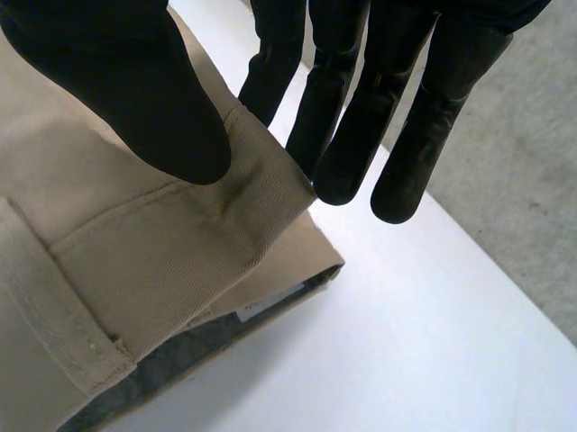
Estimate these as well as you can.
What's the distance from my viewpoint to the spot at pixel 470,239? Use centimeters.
The spot at pixel 470,239 sits 60.7 cm from the camera.

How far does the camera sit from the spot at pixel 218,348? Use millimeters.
The distance from the camera to the spot at pixel 218,348 is 224 mm.

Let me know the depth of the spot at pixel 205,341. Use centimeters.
The camera is separated from the spot at pixel 205,341 by 22.3 cm.

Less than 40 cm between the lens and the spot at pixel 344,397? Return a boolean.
true

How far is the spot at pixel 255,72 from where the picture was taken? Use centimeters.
Relative to the camera, the spot at pixel 255,72 sits at a depth of 14.9 cm.

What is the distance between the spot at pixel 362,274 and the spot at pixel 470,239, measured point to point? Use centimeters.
The spot at pixel 362,274 and the spot at pixel 470,239 sit about 34.6 cm from each other.

